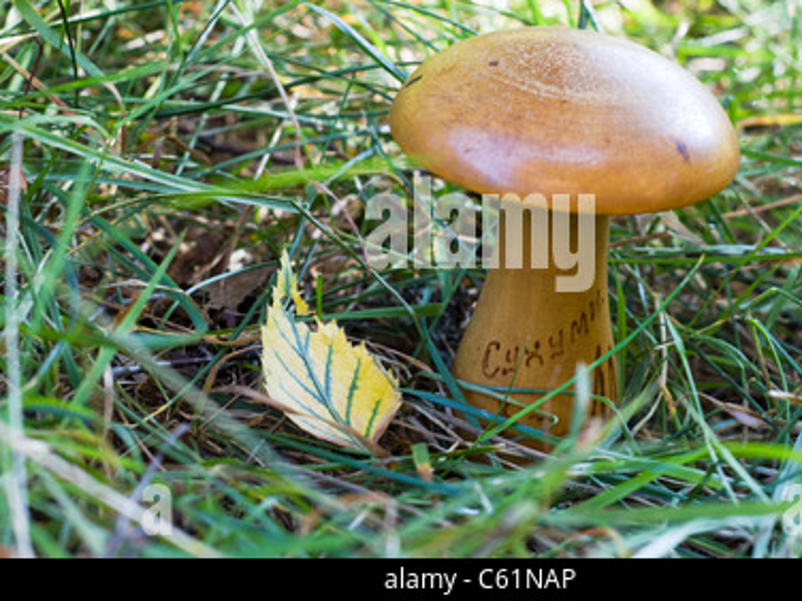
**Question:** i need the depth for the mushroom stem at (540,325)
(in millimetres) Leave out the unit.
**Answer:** 324

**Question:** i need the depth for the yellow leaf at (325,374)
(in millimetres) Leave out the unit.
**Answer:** 296

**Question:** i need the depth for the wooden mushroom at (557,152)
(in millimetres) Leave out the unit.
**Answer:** 275

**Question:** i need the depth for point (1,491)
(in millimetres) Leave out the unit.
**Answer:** 240

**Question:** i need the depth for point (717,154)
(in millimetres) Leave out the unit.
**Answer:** 292

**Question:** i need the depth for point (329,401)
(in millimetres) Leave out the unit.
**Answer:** 293

